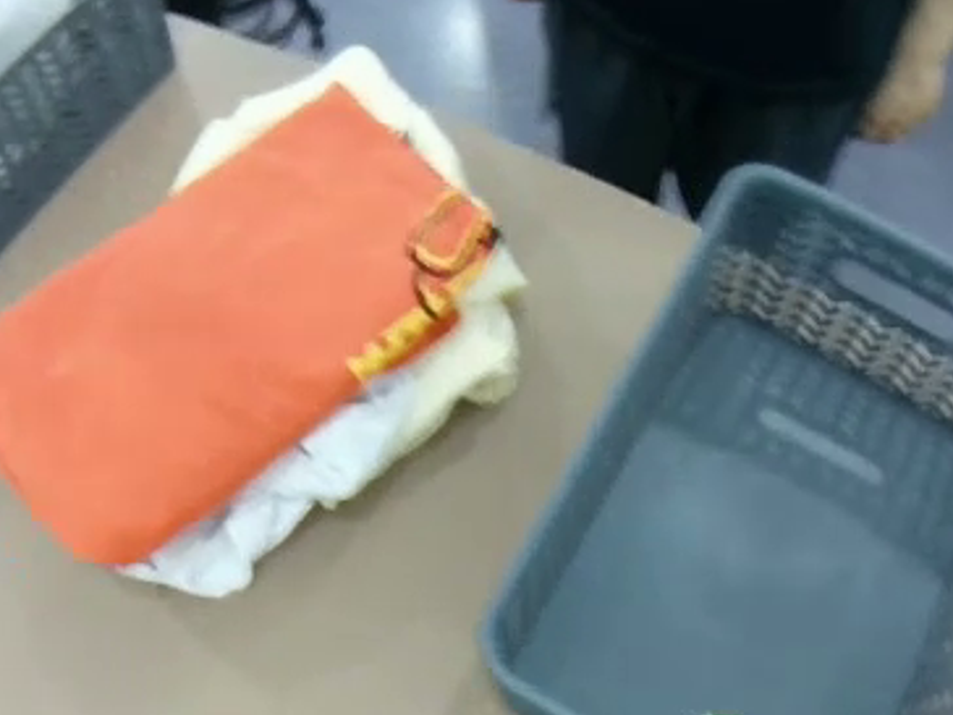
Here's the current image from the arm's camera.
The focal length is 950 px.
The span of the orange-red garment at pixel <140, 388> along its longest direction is 27.3 cm.
